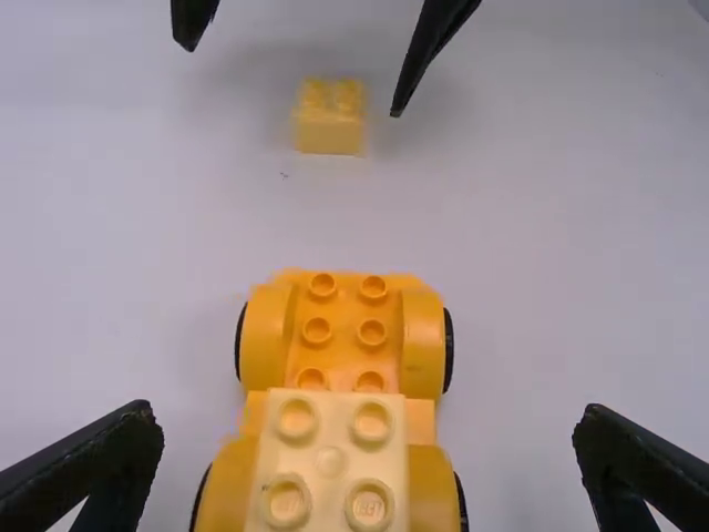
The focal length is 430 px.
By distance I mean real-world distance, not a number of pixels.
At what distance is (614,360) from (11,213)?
24.7 cm

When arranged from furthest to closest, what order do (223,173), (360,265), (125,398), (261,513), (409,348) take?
1. (223,173)
2. (360,265)
3. (125,398)
4. (409,348)
5. (261,513)

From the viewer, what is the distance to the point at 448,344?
12.1cm

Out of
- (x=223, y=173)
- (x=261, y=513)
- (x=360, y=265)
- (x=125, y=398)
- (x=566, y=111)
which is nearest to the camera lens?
(x=261, y=513)

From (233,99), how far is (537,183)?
0.555ft

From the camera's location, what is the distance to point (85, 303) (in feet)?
0.52

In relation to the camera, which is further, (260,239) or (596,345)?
(260,239)

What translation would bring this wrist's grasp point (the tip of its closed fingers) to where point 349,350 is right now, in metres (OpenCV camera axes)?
(-0.005, -0.011, 0.030)

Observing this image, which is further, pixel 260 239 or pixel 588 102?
pixel 588 102

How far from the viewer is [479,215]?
19.1 centimetres

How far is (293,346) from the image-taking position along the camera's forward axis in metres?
0.12

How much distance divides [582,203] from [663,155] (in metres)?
0.07

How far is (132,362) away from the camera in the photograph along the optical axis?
144 millimetres

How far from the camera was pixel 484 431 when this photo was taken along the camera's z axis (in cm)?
13.4

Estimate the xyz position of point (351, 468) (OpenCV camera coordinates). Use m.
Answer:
(-0.003, 0.041, 0.090)

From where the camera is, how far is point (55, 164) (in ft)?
0.67

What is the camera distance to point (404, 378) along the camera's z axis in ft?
0.38

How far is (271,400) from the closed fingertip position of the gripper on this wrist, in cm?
2.2

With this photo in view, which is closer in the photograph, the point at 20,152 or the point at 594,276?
the point at 594,276

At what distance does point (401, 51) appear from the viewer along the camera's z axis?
0.28 meters

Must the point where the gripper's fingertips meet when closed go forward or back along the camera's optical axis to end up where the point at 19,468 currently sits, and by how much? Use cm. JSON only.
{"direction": "back", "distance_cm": 3.1}

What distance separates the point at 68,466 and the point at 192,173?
15.9 cm

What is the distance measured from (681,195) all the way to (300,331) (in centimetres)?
19.4

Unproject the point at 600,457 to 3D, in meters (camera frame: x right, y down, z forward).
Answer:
(0.047, 0.037, 0.085)

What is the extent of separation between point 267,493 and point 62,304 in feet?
0.40

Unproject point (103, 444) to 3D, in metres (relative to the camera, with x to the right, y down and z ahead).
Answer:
(-0.046, 0.031, 0.075)

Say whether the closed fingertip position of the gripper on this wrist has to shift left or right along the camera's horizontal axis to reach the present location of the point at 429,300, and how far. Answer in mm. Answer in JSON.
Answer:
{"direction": "right", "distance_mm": 18}
